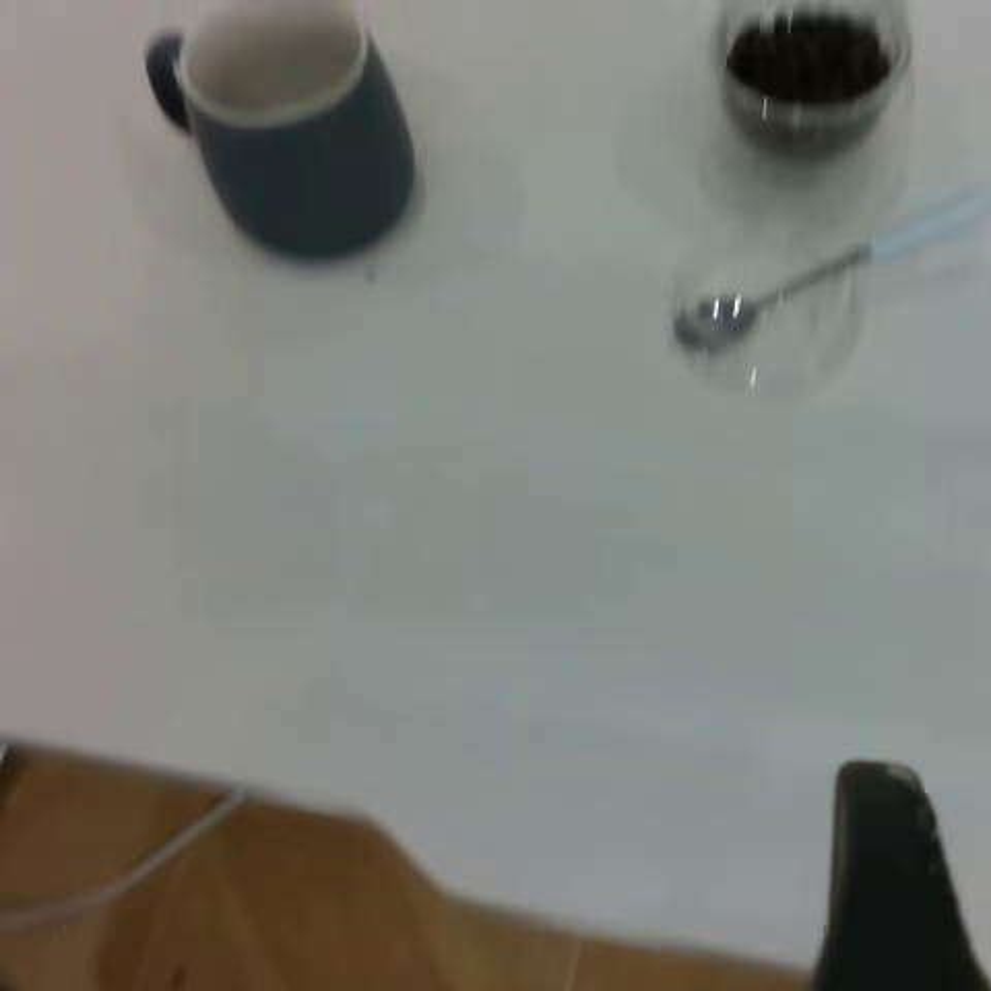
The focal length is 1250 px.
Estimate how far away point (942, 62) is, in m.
0.644
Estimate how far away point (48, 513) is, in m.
0.539
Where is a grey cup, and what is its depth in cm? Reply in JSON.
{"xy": [285, 102], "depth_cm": 56.9}
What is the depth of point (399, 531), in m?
0.530
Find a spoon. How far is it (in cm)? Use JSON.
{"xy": [713, 325], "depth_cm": 57.3}
